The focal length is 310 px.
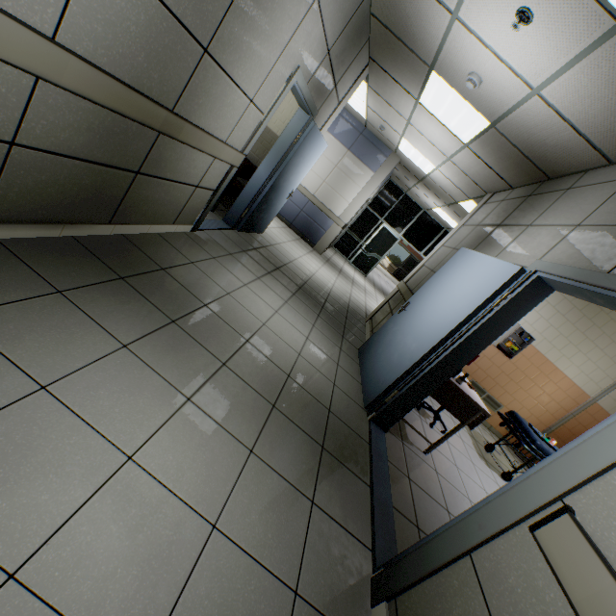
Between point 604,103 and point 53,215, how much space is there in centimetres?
414

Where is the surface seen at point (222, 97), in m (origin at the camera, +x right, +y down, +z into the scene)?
(-0.72, -1.79, 2.62)

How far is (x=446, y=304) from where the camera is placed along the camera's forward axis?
3367mm

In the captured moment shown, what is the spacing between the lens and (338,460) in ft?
7.89

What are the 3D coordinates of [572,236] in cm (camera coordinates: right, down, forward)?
(223, -61, 260)

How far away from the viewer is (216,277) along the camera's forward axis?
3381mm

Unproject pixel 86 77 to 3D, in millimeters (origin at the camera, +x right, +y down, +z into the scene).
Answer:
(-1133, -1177, 1572)

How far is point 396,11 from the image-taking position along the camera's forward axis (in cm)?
330

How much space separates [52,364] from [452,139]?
224 inches

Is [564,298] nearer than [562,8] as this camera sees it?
No

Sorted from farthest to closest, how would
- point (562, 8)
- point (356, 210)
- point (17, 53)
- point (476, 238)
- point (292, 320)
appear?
point (356, 210)
point (476, 238)
point (292, 320)
point (562, 8)
point (17, 53)

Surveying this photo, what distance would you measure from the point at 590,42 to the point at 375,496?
3.53 m

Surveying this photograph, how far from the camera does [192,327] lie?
2.44 metres

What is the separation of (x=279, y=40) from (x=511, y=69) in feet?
6.96

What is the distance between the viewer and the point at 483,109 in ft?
11.8

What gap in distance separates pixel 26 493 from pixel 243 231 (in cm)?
464

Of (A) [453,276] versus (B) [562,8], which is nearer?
(B) [562,8]

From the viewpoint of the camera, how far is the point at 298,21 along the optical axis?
2.73 m

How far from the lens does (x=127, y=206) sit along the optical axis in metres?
2.61

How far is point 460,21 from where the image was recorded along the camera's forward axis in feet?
9.16

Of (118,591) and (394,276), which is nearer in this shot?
(118,591)

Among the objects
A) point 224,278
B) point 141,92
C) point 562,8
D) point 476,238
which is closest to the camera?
point 141,92

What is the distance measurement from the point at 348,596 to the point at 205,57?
3.45 meters
